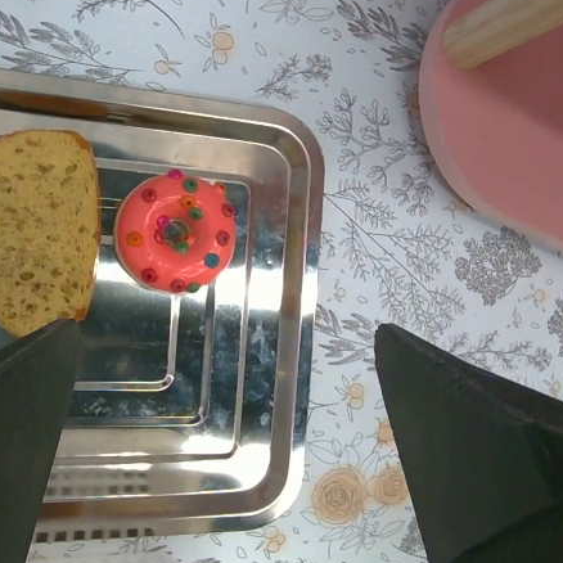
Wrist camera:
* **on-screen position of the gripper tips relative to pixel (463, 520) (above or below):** above
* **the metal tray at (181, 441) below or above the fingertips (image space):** below
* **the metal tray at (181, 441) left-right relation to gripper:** left
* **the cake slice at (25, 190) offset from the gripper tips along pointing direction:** 11.6 centimetres
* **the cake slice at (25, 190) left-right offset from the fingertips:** 10.5 centimetres to the left
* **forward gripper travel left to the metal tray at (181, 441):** 3.6 centimetres
